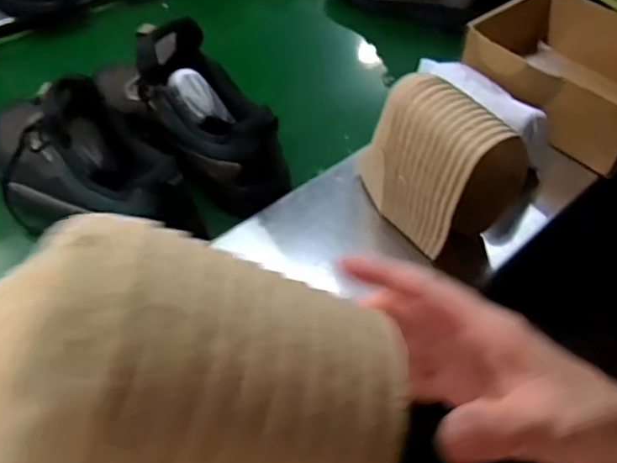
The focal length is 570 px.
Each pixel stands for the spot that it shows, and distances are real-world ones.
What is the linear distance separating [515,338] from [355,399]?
0.111m

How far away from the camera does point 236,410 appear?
6.13 inches

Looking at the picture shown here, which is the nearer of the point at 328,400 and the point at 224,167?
the point at 328,400

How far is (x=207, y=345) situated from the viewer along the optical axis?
15.6 cm

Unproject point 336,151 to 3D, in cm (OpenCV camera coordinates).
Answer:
(4.0, -11.0, 77.1)

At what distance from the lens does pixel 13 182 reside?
2.137 feet

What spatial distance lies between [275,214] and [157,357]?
1.703ft

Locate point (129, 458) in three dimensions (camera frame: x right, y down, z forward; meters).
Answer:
(-0.044, 0.056, 0.148)

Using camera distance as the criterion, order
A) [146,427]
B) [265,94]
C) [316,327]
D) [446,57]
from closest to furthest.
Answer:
[146,427], [316,327], [265,94], [446,57]

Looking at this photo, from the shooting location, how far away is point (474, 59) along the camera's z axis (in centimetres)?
76.5

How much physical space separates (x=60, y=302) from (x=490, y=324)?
0.179 m

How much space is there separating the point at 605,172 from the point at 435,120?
1.049 feet

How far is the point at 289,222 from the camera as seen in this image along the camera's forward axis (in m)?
0.662

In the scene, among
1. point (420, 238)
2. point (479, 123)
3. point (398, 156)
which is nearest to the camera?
point (479, 123)

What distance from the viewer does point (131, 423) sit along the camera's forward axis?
0.146 m

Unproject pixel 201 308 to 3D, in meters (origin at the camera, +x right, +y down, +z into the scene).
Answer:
(-0.029, 0.021, 0.159)

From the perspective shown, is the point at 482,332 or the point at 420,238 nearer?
the point at 482,332

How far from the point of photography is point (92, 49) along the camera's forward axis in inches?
37.93

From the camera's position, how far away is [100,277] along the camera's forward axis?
0.497 ft

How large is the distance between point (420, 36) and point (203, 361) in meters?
0.944

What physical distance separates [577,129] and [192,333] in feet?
2.201

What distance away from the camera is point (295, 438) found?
16.1cm

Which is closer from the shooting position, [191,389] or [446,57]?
[191,389]
